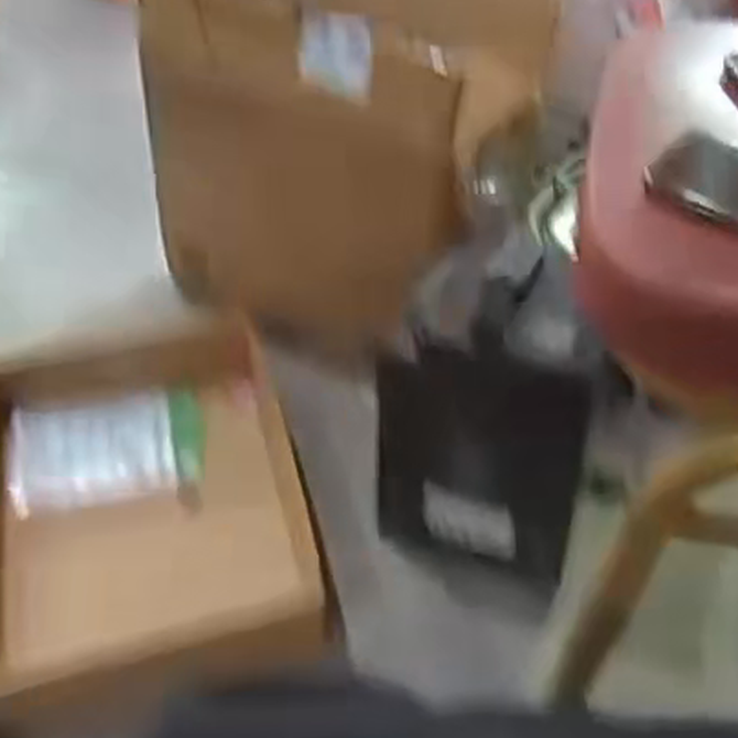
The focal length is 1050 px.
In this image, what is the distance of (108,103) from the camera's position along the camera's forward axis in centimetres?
156.3

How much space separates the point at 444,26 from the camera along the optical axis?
1241mm

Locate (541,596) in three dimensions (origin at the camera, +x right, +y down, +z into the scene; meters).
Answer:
(0.159, 0.207, 0.980)

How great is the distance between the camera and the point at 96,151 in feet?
4.98

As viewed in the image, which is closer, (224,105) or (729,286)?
(729,286)

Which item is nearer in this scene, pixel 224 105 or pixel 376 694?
pixel 376 694

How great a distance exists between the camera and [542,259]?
812mm

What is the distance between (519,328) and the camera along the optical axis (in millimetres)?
825

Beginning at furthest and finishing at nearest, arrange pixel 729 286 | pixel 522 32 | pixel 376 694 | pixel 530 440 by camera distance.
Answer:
1. pixel 522 32
2. pixel 530 440
3. pixel 729 286
4. pixel 376 694

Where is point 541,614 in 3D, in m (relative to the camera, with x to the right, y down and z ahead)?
(0.158, 0.221, 0.972)

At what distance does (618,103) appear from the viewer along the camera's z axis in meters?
0.72

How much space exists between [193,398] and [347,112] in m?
0.34

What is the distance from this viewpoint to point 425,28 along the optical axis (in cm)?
123.6

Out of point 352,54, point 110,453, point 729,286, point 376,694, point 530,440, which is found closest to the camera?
point 376,694

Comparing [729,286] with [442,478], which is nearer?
[729,286]

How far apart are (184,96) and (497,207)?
37.8 centimetres

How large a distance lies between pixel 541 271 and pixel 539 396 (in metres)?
0.11

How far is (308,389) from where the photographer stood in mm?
1170

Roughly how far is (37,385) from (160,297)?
15.6 centimetres

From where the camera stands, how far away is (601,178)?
67.4cm

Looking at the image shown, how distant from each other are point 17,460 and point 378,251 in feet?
1.33

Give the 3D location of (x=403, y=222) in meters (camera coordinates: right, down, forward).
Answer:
(0.036, -0.153, 1.084)

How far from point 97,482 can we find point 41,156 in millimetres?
614
